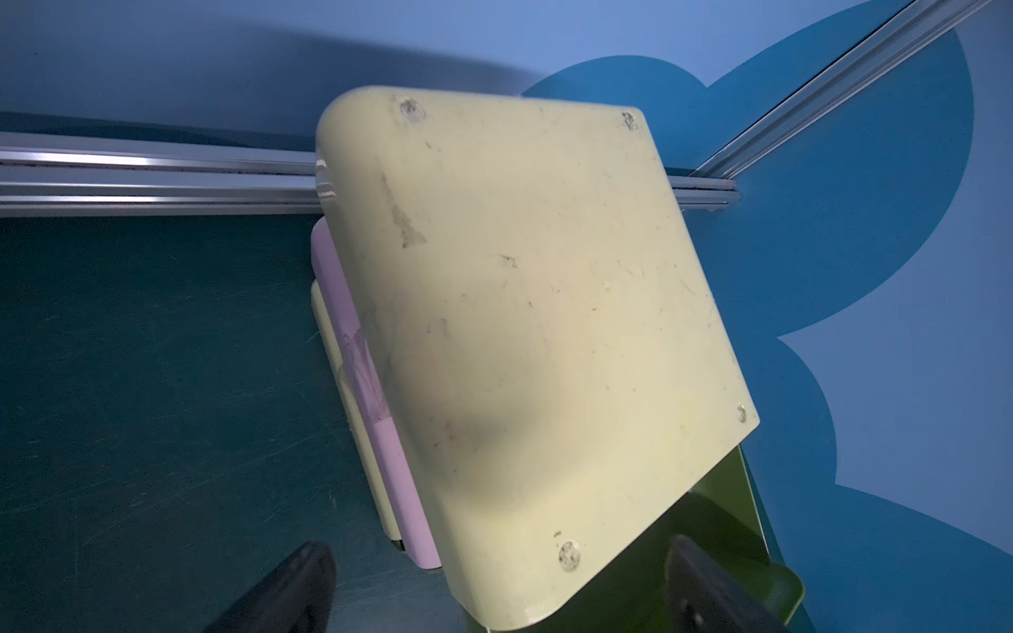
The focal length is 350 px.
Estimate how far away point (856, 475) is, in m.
0.518
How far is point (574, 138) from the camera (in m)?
0.177
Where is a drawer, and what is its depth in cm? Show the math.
Position in the image: (521, 301)
Edges: (436, 91), (613, 558)
Size in pixels = √((613 - 436)² + (558 - 91)²) = 499 px
Real size ≈ 19.0 cm
Distance from the camera = focal length · real size / size in pixels = 350 · 19.0 / 499 = 13.3 cm
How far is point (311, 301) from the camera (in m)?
0.330
